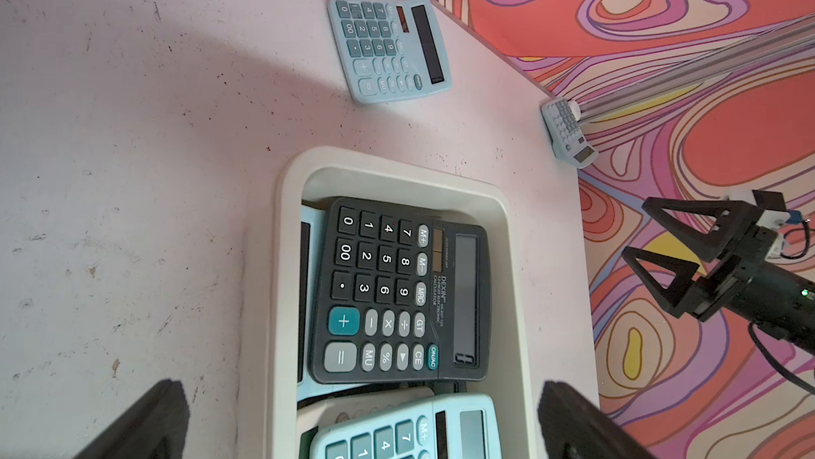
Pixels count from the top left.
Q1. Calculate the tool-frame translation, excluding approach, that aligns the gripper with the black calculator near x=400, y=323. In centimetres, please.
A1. 1.5 cm to the right, 9.4 cm down

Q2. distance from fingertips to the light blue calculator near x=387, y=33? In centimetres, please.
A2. 40.7 cm

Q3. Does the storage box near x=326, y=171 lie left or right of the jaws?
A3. left

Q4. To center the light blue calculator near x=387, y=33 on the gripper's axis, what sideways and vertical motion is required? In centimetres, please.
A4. 0.8 cm to the right, 8.2 cm up

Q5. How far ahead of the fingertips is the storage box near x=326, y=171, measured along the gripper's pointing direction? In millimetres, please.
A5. 122 mm

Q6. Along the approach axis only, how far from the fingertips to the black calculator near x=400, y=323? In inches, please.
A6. 4.9 in

